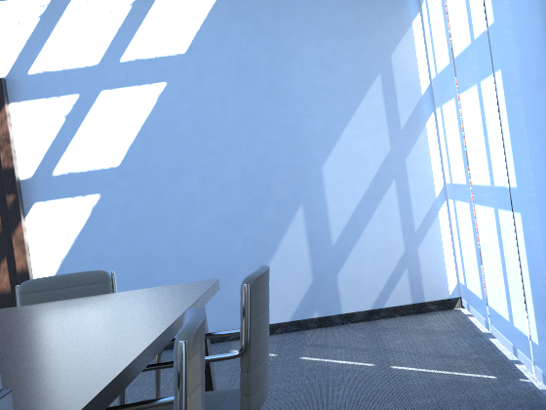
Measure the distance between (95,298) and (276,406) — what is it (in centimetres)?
124

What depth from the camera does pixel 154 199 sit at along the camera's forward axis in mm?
7368

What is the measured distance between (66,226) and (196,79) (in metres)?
1.64

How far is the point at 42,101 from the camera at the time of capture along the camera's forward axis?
740 cm

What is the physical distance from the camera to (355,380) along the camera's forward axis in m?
5.31

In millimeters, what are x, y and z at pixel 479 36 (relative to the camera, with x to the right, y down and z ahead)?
(1173, -958, 4818)

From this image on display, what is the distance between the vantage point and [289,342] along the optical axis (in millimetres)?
6902

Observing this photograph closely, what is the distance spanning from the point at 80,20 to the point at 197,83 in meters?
1.10

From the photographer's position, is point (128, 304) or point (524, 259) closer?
point (128, 304)

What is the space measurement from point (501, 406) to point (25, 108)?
4.83m

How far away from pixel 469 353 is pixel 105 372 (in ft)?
11.6

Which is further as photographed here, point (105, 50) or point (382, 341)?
point (105, 50)

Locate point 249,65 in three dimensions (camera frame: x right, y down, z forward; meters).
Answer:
(-0.20, -1.17, 7.28)

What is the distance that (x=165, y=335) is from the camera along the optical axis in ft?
9.99

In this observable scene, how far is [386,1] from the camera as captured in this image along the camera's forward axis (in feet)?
23.6

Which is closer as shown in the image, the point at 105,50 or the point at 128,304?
the point at 128,304

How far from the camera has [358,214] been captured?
23.8ft

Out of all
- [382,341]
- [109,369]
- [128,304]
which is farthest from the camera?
[382,341]

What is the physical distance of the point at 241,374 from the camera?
337cm

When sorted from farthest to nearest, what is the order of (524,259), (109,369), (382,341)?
(382,341) > (524,259) > (109,369)

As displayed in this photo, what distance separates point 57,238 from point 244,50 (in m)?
2.22

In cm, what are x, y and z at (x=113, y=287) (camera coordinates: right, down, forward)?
(-88, 46, 491)

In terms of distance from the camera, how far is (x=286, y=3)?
724 cm
